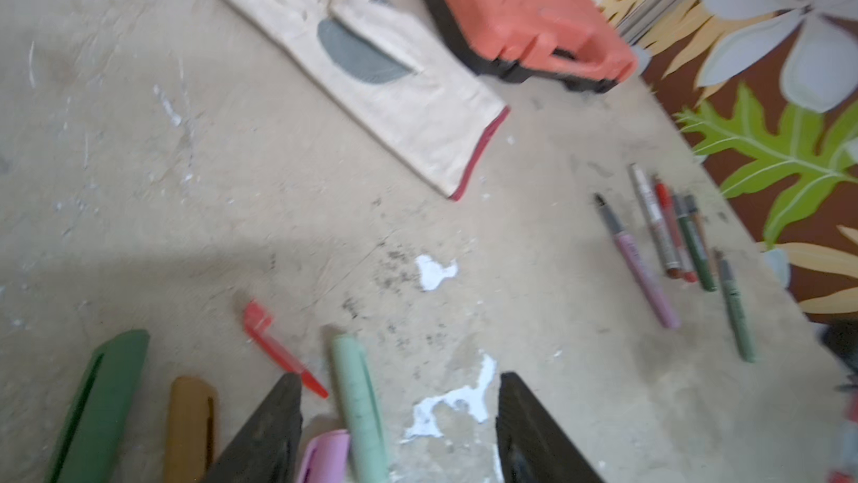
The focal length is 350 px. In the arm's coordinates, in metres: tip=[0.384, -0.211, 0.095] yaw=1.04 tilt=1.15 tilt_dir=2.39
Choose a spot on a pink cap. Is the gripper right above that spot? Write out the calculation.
Pink cap: pixel (323, 466)
Spot straight below the gripper: (317, 422)
Gap right in the picture: about 0.003 m
Gap up in the picture: about -0.015 m
Picture right, in the arm's axes = (cos(yaw), sin(yaw)) = (cos(1.04), sin(1.04)) = (0.506, 0.862)
Picture up, in the arm's axes = (-sin(yaw), cos(yaw)) = (-0.862, 0.506)
Move = gap right * picture right + gap up * picture up = 0.003 * (0.506, 0.862) + (-0.015) * (-0.862, 0.506) = (0.014, -0.005) m
Target = tip + move = (0.384, -0.211) + (0.014, -0.005) = (0.398, -0.216) m
Distance to move = sqrt(0.014^2 + (-0.005)^2) = 0.015 m
Lined up (within 0.02 m)? 0.015 < 0.02, so yes
